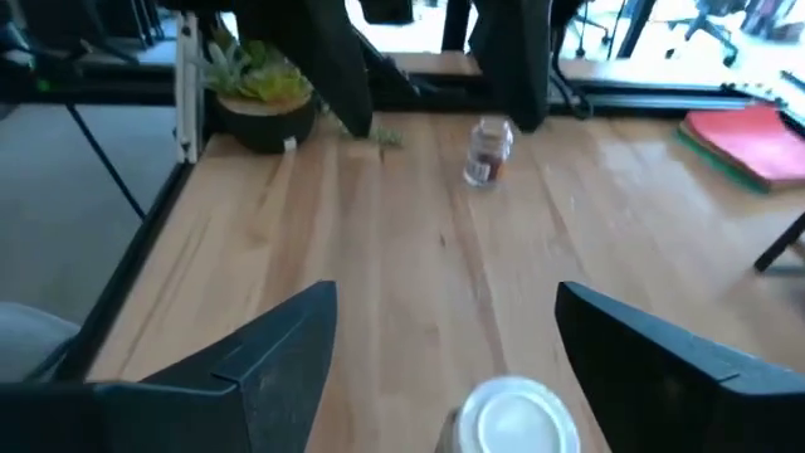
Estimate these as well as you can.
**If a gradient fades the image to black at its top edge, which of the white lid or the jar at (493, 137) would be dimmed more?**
The jar

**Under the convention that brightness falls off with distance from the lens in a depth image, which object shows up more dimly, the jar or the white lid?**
The jar

